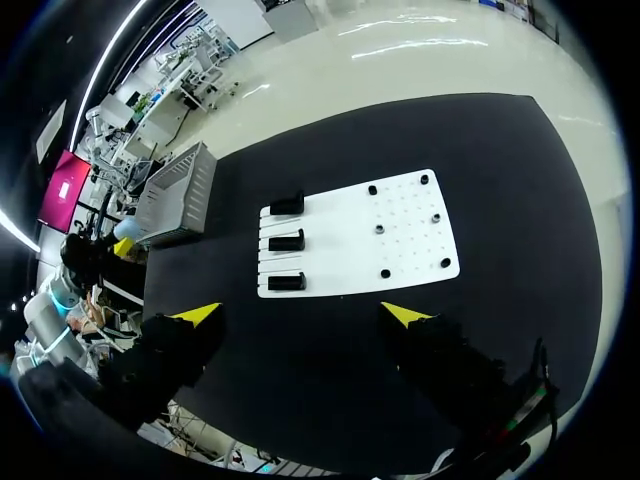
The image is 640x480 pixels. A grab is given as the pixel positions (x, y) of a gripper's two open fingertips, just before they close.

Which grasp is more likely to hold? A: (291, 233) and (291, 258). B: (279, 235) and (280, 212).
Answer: A

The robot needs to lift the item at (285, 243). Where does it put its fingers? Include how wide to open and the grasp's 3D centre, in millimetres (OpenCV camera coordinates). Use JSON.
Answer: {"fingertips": [[292, 232], [292, 258]], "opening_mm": 40, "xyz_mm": [-24, 18, 318]}

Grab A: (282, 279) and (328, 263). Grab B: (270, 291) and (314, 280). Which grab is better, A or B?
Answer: B

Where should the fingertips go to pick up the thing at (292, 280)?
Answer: [[291, 270], [291, 297]]

